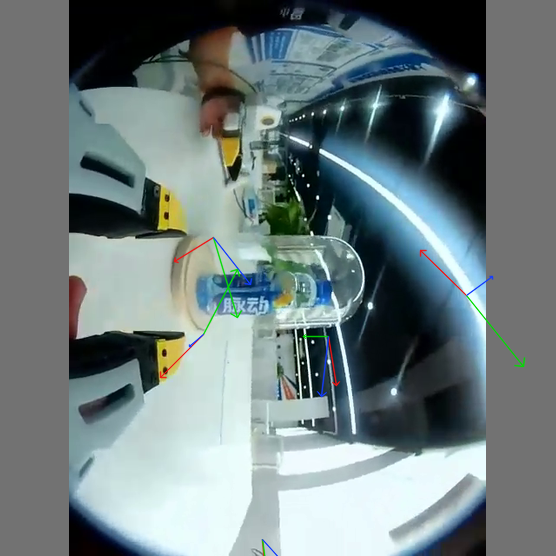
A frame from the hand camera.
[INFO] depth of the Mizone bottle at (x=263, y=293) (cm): 26
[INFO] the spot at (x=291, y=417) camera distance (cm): 383
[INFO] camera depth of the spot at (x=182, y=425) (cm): 18
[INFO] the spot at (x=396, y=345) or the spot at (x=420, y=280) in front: spot at (x=420, y=280)
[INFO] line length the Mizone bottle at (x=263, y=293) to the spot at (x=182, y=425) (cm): 23
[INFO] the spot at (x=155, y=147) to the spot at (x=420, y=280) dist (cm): 284
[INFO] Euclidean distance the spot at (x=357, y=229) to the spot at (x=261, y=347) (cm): 325
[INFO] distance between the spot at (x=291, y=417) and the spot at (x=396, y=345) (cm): 319
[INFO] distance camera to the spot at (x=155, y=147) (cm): 13
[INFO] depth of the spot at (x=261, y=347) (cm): 123
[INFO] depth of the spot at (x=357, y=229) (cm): 340
